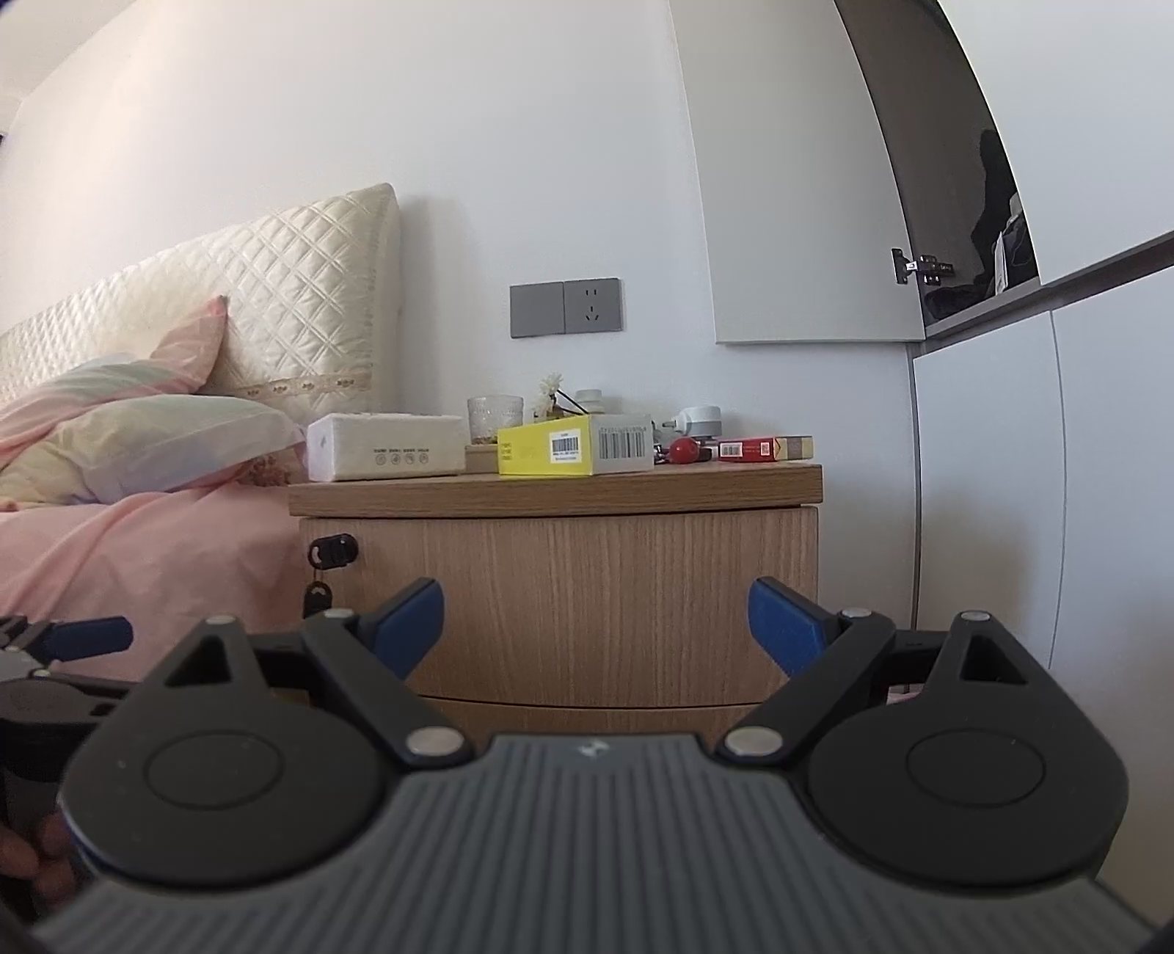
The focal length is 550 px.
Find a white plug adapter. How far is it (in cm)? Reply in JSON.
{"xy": [698, 423], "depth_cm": 74.8}
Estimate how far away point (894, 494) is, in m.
0.786
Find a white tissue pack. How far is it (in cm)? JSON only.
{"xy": [386, 445], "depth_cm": 46.0}
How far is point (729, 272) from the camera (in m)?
0.789
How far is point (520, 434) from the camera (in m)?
0.449
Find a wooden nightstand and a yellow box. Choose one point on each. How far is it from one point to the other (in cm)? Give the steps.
Wooden nightstand: pixel (558, 580), depth ≈ 37.0 cm
Yellow box: pixel (547, 452), depth ≈ 40.4 cm
Gap across the image ≈ 9.0 cm
Depth gap = 40.4 - 37.0 = 3.4 cm
Straight-line distance = √(gap across the image² + depth gap²) = √(9.0² + 3.4²) = 9.6 cm
